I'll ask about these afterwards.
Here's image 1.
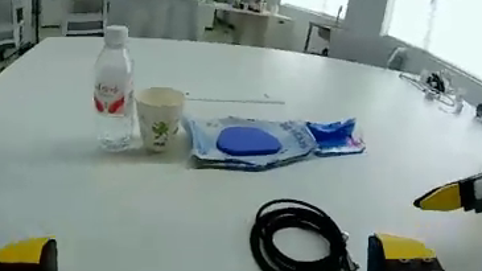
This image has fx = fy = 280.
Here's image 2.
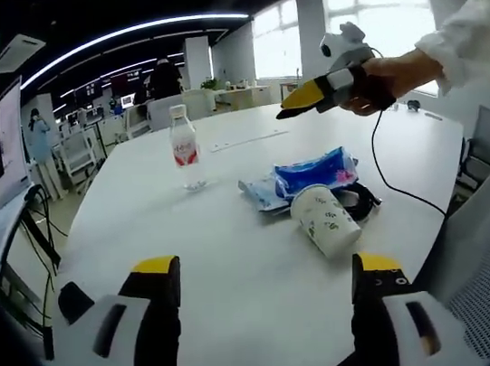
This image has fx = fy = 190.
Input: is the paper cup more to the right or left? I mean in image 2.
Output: right
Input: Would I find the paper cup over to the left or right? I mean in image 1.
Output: left
